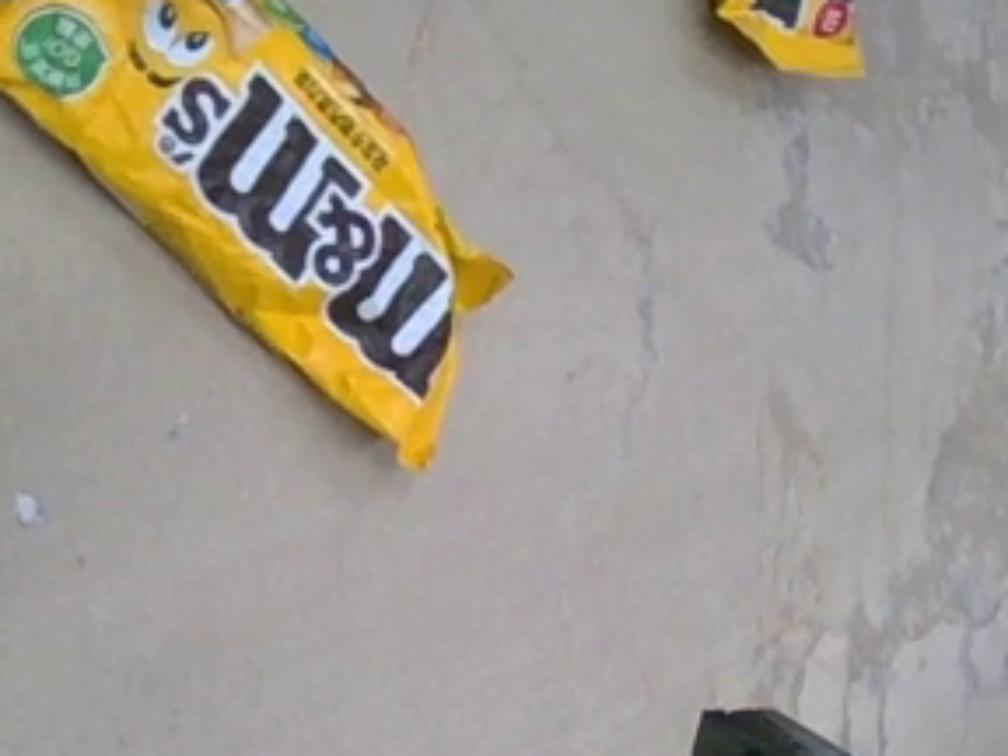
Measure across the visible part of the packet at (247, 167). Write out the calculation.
Actual size ≈ 4.9 cm
Opposite edges: (168, 244), (347, 71)
Size in pixels = √((347 - 168)² + (244 - 71)²) = 249 px
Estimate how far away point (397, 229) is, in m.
0.303
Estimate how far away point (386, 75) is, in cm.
33.7
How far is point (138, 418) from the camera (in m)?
0.285
